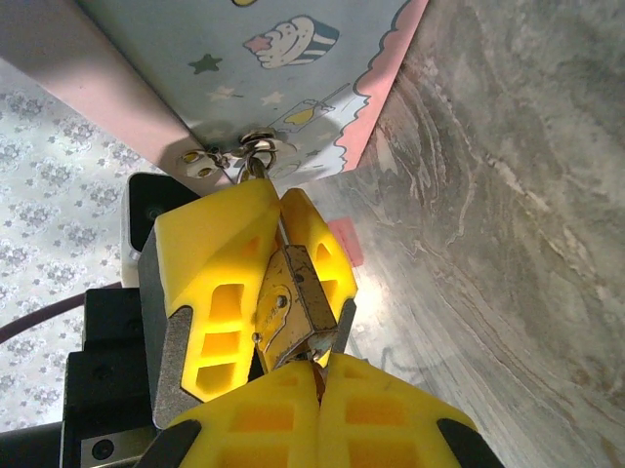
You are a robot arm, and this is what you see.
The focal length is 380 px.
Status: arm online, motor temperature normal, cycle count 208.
Find the distance between the padlock at pixel (294, 305) and the camera. (Unit: mm) Just the number. 92
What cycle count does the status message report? The reported cycle count is 208.
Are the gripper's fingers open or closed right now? Closed around an object
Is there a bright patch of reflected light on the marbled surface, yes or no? Yes
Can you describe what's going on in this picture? A gripper with yellow fingers is holding a worn brass padlock next to the metal clasp of a pastel box with cartoon drawings on it. The box is pink and bluish grey. A grey marbled surface is on one side and a pale floral-patterned surface is on the other.
